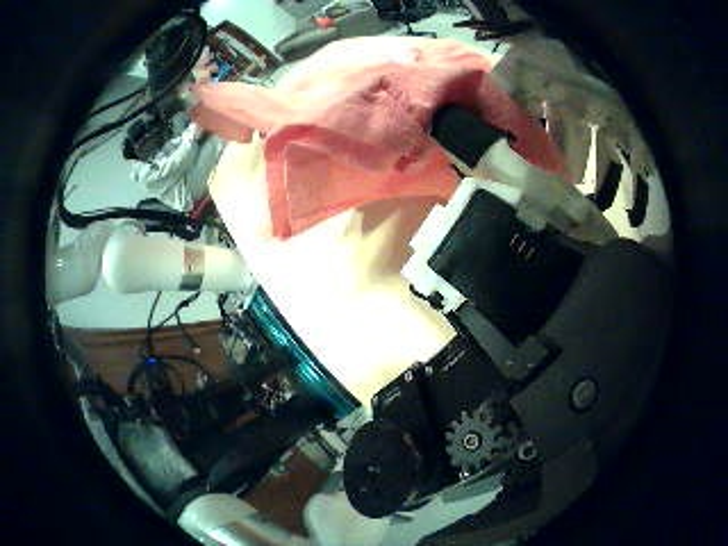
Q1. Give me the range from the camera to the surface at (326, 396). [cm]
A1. The distance between the lens and the surface at (326, 396) is 28.0 centimeters.

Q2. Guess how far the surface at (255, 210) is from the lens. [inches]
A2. From the lens, the surface at (255, 210) is about 12.2 inches away.

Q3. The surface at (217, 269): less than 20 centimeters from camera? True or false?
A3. false

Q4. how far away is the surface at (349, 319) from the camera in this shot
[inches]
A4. The distance from the camera to the surface at (349, 319) is 8.5 inches.

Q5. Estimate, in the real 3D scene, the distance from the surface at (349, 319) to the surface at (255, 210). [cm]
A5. distance from the surface at (349, 319) to the surface at (255, 210) is roughly 28.9 centimeters

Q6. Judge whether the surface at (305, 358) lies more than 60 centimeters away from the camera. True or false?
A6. false

